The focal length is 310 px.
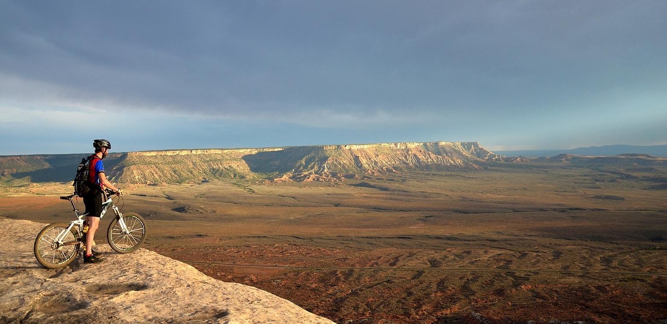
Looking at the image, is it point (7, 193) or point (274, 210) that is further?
point (7, 193)

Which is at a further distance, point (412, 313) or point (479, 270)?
point (479, 270)

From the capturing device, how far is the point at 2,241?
8281mm

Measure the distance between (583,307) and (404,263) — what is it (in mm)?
10125

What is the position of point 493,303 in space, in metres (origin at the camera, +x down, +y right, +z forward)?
(4.86, 5.51, 10.59)

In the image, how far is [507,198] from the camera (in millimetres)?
72938

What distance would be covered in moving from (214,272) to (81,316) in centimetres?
830

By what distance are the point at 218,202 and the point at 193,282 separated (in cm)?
6755

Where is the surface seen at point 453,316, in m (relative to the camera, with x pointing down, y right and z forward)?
(4.33, 3.37, 8.65)

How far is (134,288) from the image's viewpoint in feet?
17.7

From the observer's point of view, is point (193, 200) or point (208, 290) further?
point (193, 200)

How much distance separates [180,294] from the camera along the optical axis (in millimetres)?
5285

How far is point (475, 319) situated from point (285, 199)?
71743 millimetres

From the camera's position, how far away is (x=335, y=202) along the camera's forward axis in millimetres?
72500

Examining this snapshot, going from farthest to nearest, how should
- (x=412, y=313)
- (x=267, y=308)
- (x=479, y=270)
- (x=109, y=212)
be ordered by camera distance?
(x=109, y=212)
(x=479, y=270)
(x=412, y=313)
(x=267, y=308)

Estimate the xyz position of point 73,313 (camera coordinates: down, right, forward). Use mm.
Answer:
(2130, -3640, 4312)

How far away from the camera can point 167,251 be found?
18.8m

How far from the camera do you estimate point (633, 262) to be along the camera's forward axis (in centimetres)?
2116

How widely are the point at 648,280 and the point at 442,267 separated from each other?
9655 mm

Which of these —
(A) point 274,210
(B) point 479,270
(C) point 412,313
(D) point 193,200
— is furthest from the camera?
(D) point 193,200

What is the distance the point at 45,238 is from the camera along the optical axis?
637 cm

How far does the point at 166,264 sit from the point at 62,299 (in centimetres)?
230

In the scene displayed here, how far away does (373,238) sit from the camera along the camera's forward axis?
31.5 meters
